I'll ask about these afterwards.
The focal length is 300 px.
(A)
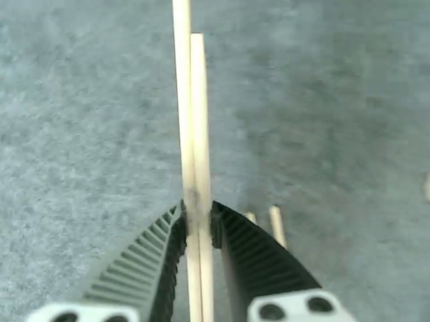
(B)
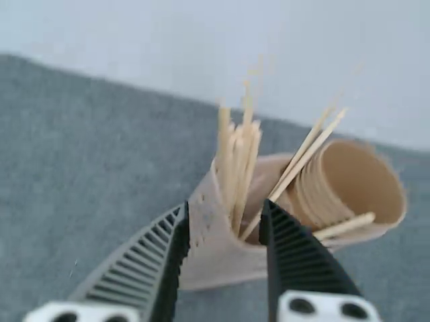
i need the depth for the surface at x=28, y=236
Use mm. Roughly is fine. 289 mm
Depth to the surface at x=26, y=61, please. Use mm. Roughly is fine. 402 mm
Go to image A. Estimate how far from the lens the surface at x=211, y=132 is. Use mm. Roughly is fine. 201 mm
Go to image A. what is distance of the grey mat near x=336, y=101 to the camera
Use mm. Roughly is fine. 202 mm
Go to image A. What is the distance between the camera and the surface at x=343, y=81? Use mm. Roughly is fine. 199 mm
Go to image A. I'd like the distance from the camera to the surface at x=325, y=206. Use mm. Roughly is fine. 223 mm
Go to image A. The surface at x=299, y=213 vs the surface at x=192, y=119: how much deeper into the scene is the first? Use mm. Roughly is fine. 107 mm
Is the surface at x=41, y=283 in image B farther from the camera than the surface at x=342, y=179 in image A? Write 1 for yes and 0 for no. 1
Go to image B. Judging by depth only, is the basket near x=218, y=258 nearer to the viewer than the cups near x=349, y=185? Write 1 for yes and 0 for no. 1
